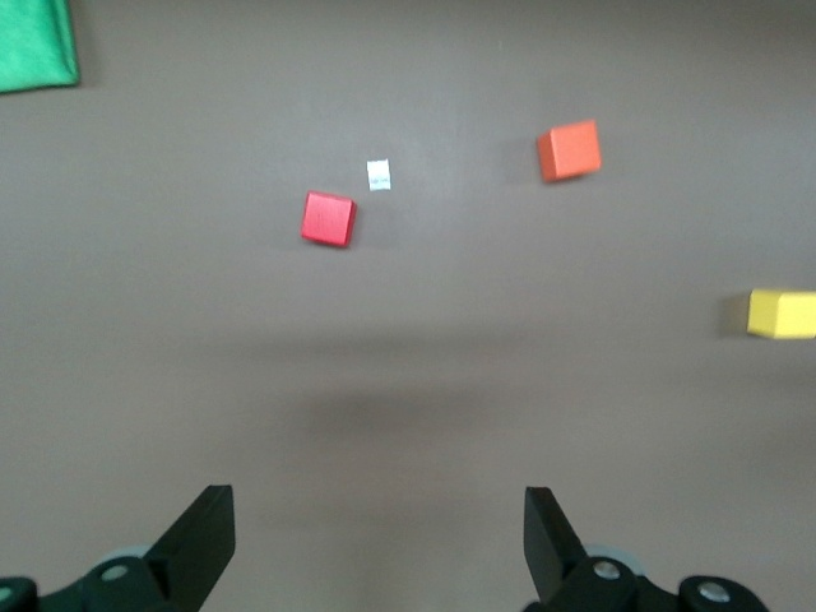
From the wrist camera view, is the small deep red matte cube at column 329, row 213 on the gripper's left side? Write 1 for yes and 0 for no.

1

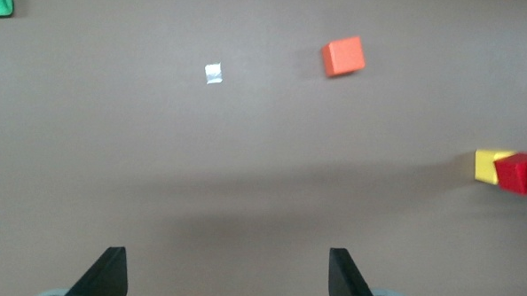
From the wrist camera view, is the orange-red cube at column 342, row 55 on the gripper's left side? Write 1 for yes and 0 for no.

0

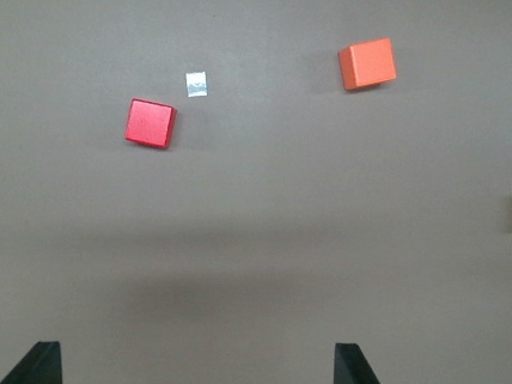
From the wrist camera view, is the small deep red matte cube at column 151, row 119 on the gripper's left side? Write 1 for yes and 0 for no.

1

